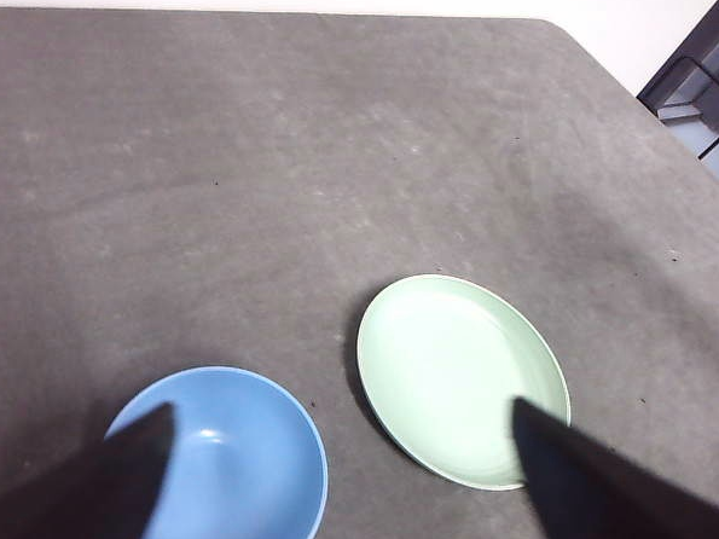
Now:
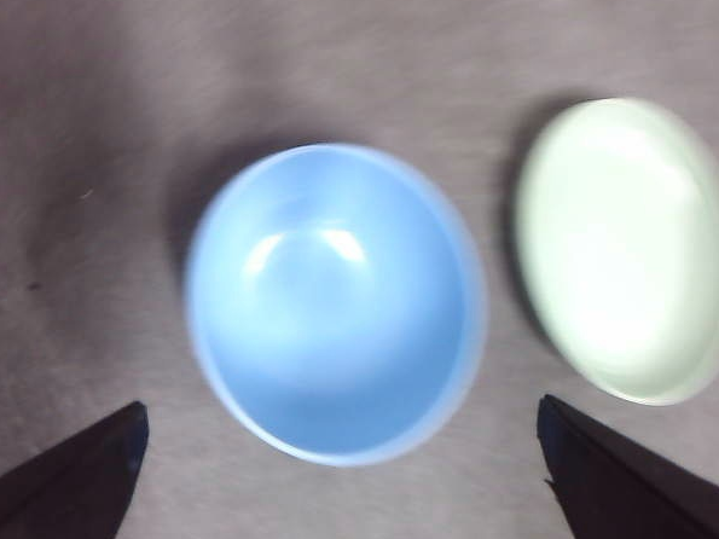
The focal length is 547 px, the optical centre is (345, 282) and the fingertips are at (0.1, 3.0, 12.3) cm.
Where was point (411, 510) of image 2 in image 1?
out of view
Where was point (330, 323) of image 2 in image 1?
[224, 502]
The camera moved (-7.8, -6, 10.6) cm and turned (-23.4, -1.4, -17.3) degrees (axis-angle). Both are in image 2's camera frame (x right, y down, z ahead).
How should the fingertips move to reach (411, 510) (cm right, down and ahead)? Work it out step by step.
Match in image 1: out of view, so can't triangulate
Depth: about 30.0 cm
Right of the camera = (x - centre x) * depth / focal length = (411 - 345) * 30.0 / 547 = 3.6 cm
Down from the camera = (y - centre y) * depth / focal length = (510 - 282) * 30.0 / 547 = 12.5 cm
Offset = (right, down, depth) - fingertips = (3.6, 12.5, 30.0) - (0.1, 3.0, 12.3) = (3.5, 9.5, 17.7) cm
Between the fingers? no
